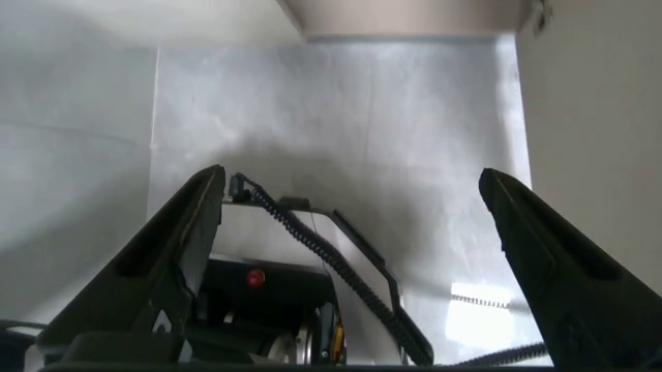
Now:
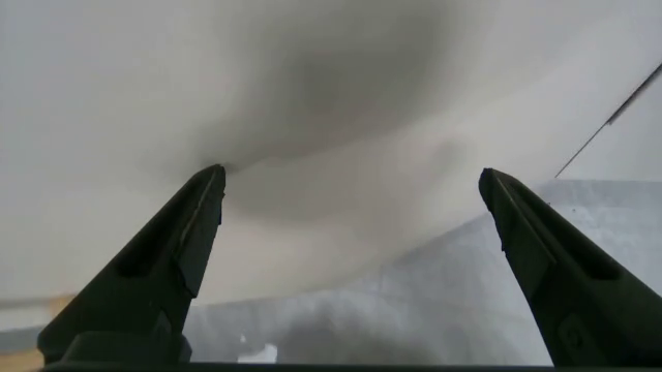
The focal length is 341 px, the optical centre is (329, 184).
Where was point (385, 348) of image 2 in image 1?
[367, 205]
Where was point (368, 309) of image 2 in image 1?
[351, 175]
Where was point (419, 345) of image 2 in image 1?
[397, 199]
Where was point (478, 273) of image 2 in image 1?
[447, 134]
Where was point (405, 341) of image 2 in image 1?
[385, 197]
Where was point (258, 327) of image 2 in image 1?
hidden
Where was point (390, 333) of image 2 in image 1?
[372, 192]
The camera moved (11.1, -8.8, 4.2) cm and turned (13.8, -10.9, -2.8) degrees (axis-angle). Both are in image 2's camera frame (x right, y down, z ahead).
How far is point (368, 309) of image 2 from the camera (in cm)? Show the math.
In image 1: (351, 175)
Lens distortion: small
With the camera's turn undone = (351, 175) rotated by (-13.8, 10.9, 2.8) degrees = (418, 262)
Disparity in x = 418 - 368 = 50 px
Pixels from centre = 418 - 329 = 89 px
Depth = (focal length × move right - pixels from centre × move ahead) / disparity = (341 × 11.1 - 89 × 4.2) / 50 = (3785.1 - 373.8) / 50 = 3411.3 / 50 = 68.2 cm
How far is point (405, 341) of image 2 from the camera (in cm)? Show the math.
In image 1: (385, 197)
Lens distortion: small
With the camera's turn undone = (385, 197) rotated by (-13.8, 10.9, 2.8) degrees = (456, 290)
Disparity in x = 456 - 405 = 51 px
Pixels from centre = 456 - 329 = 127 px
Depth = (focal length × move right - pixels from centre × move ahead) / disparity = (341 × 11.1 - 127 × 4.2) / 51 = (3785.1 - 533.4) / 51 = 3251.7 / 51 = 63.8 cm
